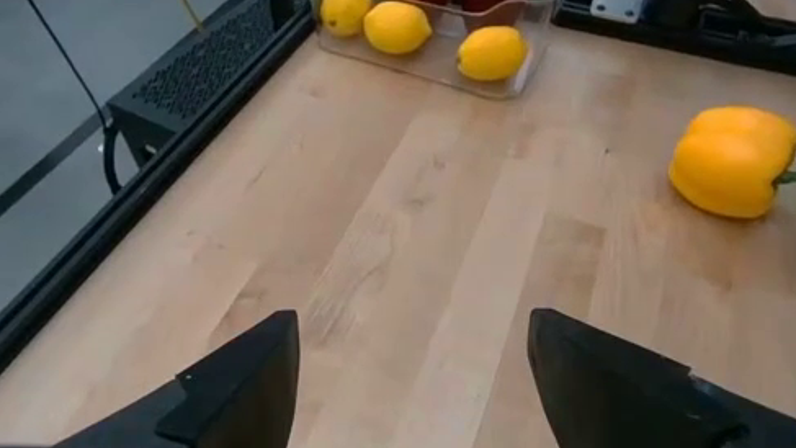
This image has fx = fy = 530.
Q1. What forward distance along the gripper's axis separates the fingertips from the pepper at column 739, row 144?
1: 50 centimeters
2: 29 centimeters
A1. 2: 29 centimeters

Q2. Which way must you shift to be aligned with the pepper at column 739, row 144: left or right?
1: right
2: left
A2. 1: right

